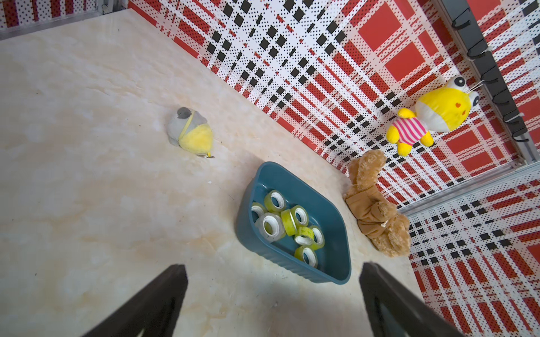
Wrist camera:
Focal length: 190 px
Prompt: Check whether the yellowish tape roll at pixel [317, 245] sits less than 8.7 in away from the jaw tips. Answer yes or no.
Response: no

